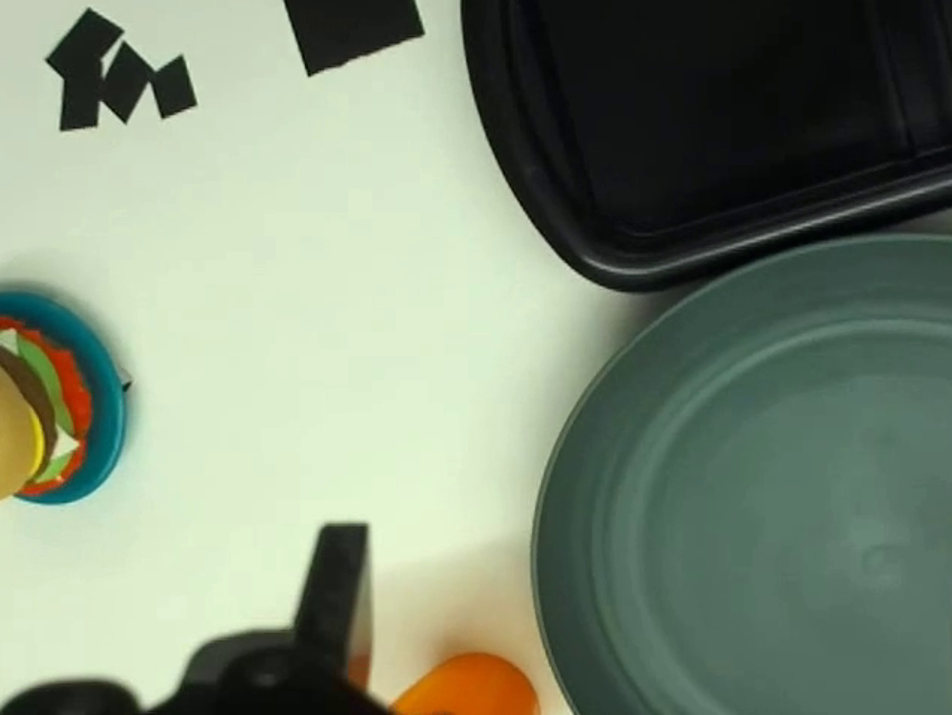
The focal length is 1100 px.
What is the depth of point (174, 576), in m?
0.504
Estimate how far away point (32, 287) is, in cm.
48.2
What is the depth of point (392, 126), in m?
0.418
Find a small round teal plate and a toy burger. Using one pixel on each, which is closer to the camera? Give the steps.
Small round teal plate: pixel (904, 388), depth: about 38.9 cm
Toy burger: pixel (8, 395), depth: about 43.9 cm
Comparison: 38.9 < 43.9
Closer to the camera: small round teal plate
